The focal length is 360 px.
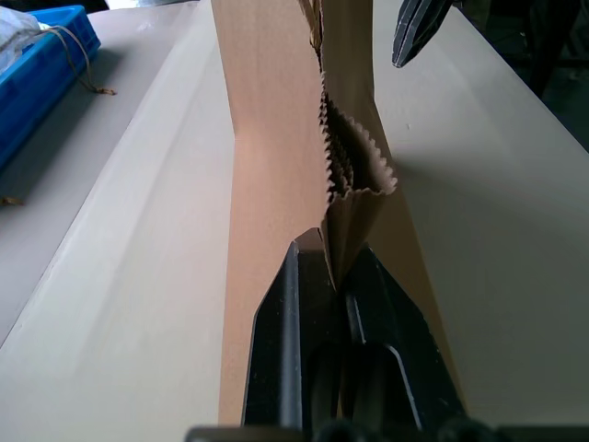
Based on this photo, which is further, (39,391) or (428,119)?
(428,119)

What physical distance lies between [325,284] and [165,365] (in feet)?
0.504

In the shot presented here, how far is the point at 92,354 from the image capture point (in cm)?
19.6

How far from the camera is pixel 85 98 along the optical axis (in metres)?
0.412

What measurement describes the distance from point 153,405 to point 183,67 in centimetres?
38.5

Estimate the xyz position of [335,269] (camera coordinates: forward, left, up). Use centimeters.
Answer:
(7.0, -0.8, -0.9)

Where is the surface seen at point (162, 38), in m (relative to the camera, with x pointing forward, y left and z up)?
(0.515, 0.187, 0.263)

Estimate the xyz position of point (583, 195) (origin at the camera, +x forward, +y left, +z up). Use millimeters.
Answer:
(224, -182, 16)

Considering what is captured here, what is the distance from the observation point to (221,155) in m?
0.306

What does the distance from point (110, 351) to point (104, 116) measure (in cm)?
27.5

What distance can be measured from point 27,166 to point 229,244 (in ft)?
0.766

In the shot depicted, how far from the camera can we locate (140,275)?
9.04 inches

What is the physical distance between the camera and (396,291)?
0.067m

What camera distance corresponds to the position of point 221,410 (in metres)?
0.168

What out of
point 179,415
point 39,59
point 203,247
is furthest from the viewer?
point 39,59

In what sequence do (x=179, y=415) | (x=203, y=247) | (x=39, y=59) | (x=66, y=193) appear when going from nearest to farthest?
(x=179, y=415)
(x=203, y=247)
(x=66, y=193)
(x=39, y=59)

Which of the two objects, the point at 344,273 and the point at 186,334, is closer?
the point at 344,273

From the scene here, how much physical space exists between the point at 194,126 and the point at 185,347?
220 millimetres

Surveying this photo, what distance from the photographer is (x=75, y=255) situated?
0.249m

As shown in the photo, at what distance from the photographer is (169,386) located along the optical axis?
180mm

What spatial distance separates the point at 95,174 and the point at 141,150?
4.4 cm

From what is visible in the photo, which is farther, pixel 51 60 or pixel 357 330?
pixel 51 60

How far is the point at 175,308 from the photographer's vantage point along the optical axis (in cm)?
21.0
